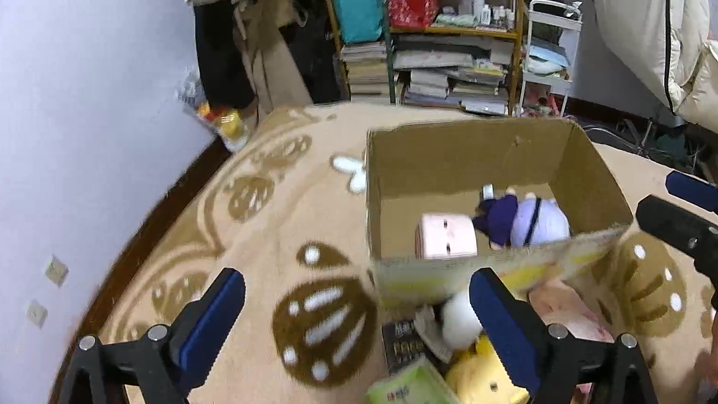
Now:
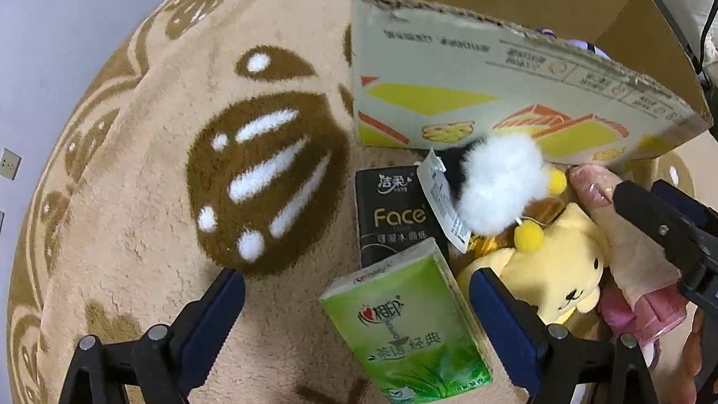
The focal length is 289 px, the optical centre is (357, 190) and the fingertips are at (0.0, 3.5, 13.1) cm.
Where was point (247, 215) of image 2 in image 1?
[316, 353]
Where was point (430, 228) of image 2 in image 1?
[425, 351]
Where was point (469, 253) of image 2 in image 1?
[451, 363]
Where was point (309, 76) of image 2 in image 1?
[347, 264]
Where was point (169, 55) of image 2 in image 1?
[242, 241]
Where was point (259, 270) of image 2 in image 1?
[326, 384]
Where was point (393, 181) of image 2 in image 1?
[403, 328]
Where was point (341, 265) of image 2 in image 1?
[377, 376]
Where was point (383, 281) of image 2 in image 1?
[399, 379]
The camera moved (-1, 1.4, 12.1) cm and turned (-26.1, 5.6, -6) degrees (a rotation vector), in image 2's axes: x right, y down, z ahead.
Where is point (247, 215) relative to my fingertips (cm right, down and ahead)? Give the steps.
In image 1: (316, 353)
Lens distortion: too large to triangulate
Depth by eye: about 16.4 cm
Right of the camera: about -6.6 cm
Down from the camera: about 1.5 cm
Offset = (right, down, depth) - fingertips = (-6.6, 1.5, 16.4) - (0.0, 3.5, 13.1) = (-6.6, -2.0, 3.3) cm
Would the fingertips close on that exact spot? no
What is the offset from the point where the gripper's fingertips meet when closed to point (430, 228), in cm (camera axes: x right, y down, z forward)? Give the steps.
In image 1: (425, 351)
Lens distortion: too large to triangulate
Depth by eye: about 14.1 cm
Right of the camera = (x - centre x) * depth / focal length = (430 - 357) * 14.1 / 289 = 3.6 cm
Down from the camera = (y - centre y) * depth / focal length = (228 - 190) * 14.1 / 289 = 1.9 cm
Offset = (right, down, depth) - fingertips = (3.6, 1.9, 14.1) - (0.0, 3.5, 13.1) = (3.6, -1.6, 1.0) cm
Would the fingertips close on that exact spot? maybe
